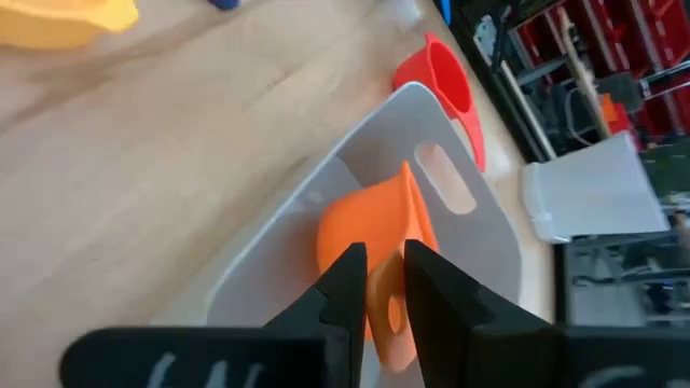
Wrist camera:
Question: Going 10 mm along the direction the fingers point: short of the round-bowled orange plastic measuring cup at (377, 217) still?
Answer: Yes

